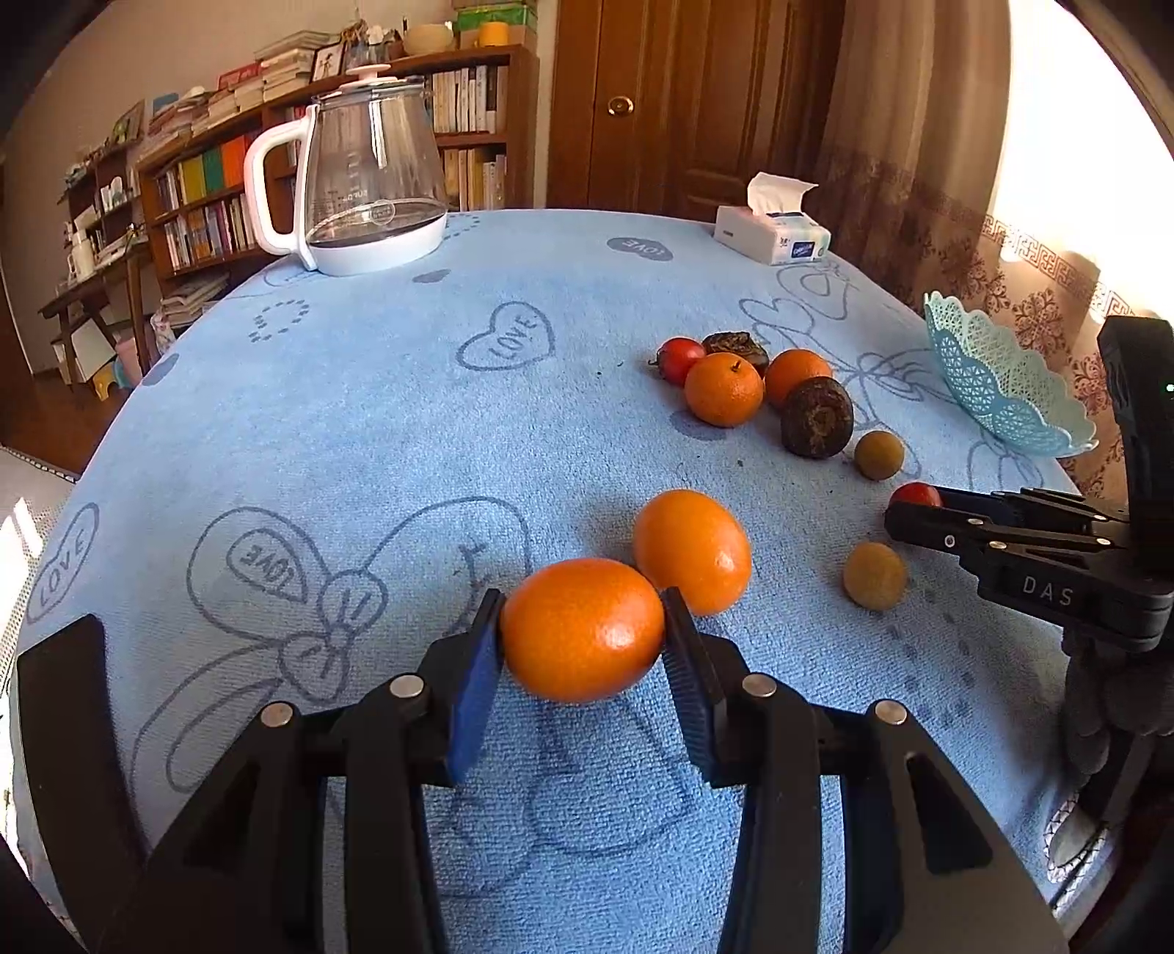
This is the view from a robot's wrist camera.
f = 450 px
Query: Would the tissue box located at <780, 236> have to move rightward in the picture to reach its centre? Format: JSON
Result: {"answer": "no"}
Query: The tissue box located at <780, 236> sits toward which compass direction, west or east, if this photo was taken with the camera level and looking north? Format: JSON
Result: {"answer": "east"}
